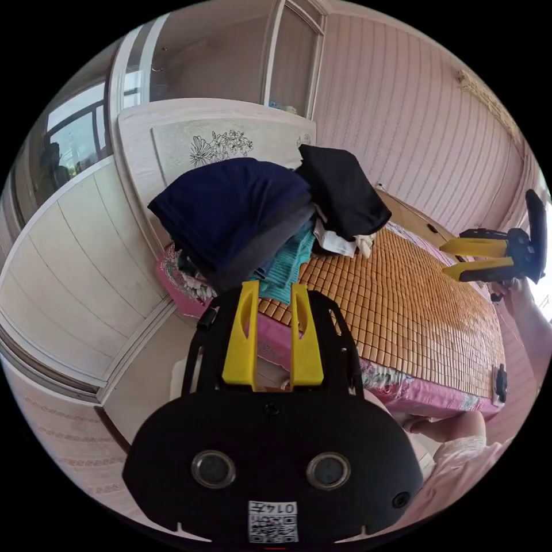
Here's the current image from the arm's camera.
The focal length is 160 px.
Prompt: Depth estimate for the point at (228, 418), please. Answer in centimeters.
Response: Somewhere near 4.1 cm.

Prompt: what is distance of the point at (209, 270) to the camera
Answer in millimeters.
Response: Roughly 316 mm from the viewpoint.

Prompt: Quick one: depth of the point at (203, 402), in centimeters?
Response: Maybe 4.5 cm.

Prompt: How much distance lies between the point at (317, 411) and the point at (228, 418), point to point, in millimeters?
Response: 30 mm or so.

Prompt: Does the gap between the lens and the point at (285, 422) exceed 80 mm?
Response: nope

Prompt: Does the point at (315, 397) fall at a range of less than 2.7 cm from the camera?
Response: nope

